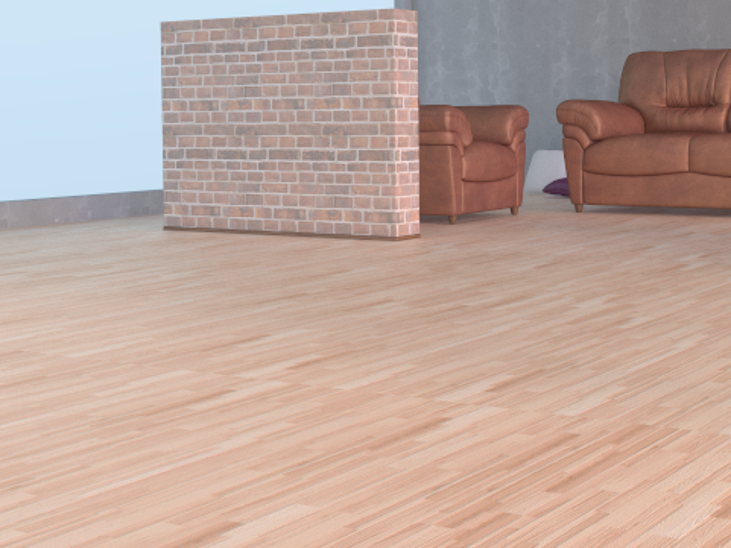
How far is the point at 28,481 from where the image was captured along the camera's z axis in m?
2.20

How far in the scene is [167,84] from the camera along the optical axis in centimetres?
683

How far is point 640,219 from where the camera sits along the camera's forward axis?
7.18m

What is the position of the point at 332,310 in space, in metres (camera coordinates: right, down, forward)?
(-0.10, 0.11, 4.01)

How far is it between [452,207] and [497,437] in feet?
15.2

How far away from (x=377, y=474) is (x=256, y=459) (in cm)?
23

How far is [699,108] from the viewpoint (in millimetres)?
7911

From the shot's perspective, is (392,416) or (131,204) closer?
(392,416)

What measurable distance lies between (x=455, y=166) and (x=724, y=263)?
2.16 m

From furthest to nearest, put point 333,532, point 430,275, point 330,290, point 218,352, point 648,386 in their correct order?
point 430,275 > point 330,290 > point 218,352 > point 648,386 > point 333,532

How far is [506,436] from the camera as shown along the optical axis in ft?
7.94

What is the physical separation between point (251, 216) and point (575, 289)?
8.41 feet

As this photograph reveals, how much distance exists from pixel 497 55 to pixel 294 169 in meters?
3.82

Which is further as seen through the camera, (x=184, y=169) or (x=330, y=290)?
(x=184, y=169)

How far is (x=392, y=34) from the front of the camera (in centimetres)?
604

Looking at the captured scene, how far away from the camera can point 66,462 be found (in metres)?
2.31

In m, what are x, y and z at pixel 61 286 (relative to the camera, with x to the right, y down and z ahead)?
(-1.04, 0.04, 4.69)

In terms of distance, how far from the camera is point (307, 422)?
2.56 meters

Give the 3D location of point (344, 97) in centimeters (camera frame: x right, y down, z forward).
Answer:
(-10, -82, 623)

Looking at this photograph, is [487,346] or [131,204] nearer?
[487,346]

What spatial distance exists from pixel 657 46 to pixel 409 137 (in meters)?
3.58

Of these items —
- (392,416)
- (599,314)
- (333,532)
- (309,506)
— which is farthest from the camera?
(599,314)

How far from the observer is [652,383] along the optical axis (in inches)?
112
